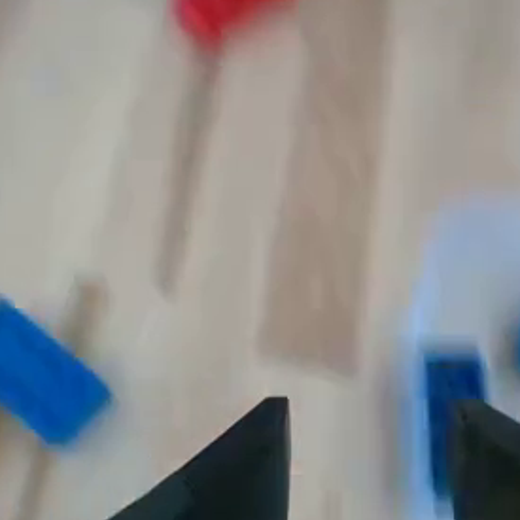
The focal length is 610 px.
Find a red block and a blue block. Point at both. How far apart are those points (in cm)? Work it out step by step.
Red block: pixel (203, 19), depth ≈ 31.9 cm
Blue block: pixel (10, 356), depth ≈ 24.6 cm
Offset across the image ≈ 18.4 cm
Depth offset = 31.9 - 24.6 = 7.3 cm
Distance = √(offset across the image² + depth offset²) = √(18.4² + 7.3²) = 19.8 cm
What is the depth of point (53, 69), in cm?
31.9
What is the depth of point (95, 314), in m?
0.277
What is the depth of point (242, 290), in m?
0.287
